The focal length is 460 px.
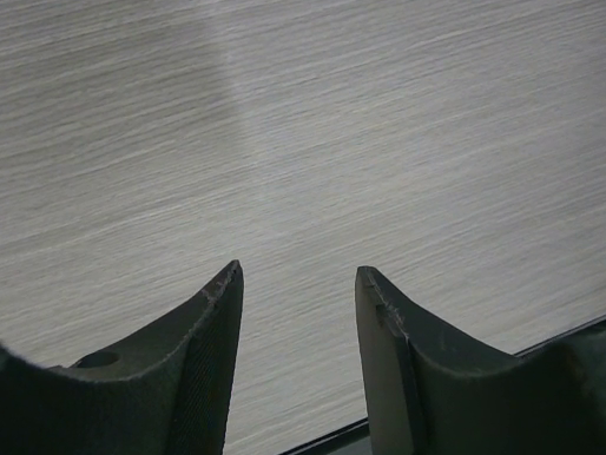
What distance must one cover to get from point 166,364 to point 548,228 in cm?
37.5

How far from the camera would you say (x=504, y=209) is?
35.2 centimetres

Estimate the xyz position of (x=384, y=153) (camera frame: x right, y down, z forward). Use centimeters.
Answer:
(5.5, -4.9, 30.8)

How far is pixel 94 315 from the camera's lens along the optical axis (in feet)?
0.956

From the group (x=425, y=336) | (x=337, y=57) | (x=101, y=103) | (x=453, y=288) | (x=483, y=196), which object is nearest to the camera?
(x=425, y=336)

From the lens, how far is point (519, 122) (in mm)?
328

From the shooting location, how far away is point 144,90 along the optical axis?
0.254 metres

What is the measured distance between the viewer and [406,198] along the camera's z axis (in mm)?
325

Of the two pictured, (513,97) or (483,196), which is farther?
(483,196)

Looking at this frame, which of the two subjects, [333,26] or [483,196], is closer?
[333,26]

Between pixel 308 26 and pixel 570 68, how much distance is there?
0.199 metres

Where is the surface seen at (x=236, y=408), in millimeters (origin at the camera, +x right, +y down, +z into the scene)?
(-49, 134, 348)

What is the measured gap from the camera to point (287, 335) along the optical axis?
337mm

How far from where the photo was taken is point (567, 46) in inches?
12.50

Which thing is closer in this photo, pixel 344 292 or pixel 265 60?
pixel 265 60

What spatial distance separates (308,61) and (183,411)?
0.782 feet

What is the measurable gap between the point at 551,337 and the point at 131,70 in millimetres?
408

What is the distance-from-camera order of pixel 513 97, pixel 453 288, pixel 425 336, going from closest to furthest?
pixel 425 336 < pixel 513 97 < pixel 453 288

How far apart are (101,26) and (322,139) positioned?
13.8cm

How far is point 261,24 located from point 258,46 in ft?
0.040

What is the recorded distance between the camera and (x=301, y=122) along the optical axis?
0.284 metres

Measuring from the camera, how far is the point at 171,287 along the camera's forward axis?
299 millimetres

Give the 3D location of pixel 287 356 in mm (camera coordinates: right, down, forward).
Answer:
(-12, 95, 344)
